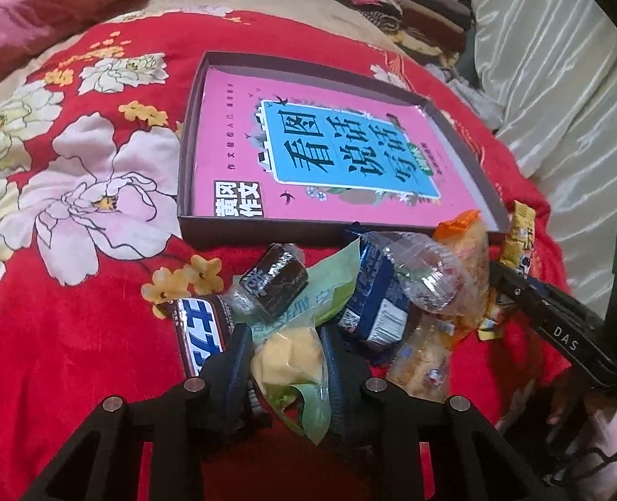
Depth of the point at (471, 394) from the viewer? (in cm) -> 16.4 cm
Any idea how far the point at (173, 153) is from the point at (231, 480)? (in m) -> 0.205 m
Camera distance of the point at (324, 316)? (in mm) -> 121 mm
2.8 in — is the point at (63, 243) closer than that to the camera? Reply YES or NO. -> NO
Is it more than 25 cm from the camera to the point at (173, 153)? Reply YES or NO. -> NO
